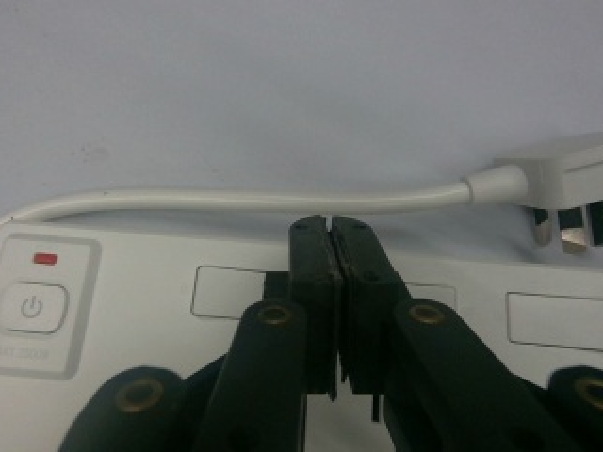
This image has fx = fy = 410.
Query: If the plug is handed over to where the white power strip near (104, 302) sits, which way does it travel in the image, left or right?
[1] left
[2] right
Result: 1
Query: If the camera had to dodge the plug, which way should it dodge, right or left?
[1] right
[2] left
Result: 2
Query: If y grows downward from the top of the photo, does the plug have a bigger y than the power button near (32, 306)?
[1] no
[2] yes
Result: 1
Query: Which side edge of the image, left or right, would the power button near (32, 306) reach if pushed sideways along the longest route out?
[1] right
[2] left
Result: 1
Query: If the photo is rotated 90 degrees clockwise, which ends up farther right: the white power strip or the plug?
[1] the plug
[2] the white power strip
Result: 1
